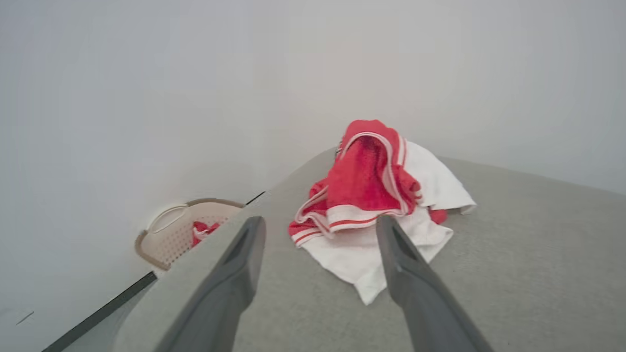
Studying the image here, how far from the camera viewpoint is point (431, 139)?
0.674 meters

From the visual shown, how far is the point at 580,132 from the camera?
0.516 metres

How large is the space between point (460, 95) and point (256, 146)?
2.214 feet

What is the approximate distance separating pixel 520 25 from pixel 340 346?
0.626 m

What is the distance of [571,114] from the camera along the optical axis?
51.2 centimetres

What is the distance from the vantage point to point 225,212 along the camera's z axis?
0.787 meters

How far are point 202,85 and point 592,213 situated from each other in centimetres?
84.7

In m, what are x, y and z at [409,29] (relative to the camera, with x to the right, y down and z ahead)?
(0.211, -0.323, 0.599)

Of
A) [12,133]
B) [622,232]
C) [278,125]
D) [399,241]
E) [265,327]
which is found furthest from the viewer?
[278,125]

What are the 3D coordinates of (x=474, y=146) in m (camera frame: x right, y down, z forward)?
(0.375, -0.070, 0.629)

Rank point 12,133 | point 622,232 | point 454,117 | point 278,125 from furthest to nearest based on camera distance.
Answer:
1. point 278,125
2. point 454,117
3. point 12,133
4. point 622,232

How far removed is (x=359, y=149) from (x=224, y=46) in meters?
0.685

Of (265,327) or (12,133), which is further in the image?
(12,133)

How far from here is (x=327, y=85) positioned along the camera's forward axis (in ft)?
2.484

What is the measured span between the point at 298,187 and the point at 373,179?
14.4 cm

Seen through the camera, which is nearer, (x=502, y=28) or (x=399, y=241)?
(x=399, y=241)

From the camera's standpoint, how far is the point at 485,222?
304 millimetres

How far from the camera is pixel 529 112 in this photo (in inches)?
21.58

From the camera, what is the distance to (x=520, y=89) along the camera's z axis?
54.0 centimetres

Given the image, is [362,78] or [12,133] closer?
[12,133]

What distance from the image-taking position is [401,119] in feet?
2.274

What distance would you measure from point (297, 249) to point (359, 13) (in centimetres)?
58.4

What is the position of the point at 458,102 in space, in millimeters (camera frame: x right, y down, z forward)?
(326, -165, 611)
